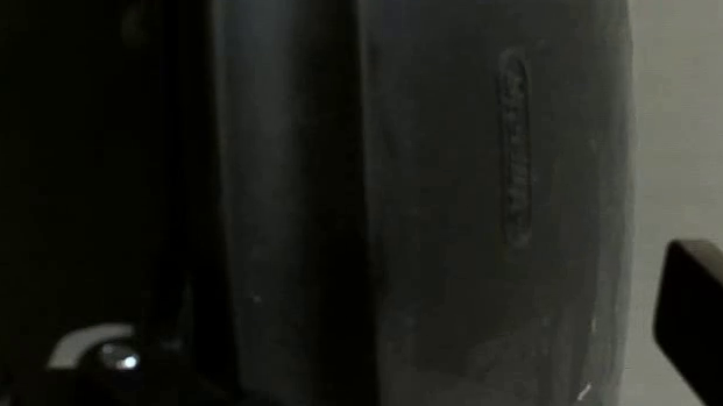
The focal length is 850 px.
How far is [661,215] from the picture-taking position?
0.725 metres

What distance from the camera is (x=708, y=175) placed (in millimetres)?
708

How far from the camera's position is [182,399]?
10.4 centimetres

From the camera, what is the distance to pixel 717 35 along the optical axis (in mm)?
704

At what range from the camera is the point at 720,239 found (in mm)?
702

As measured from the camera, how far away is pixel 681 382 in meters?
0.708
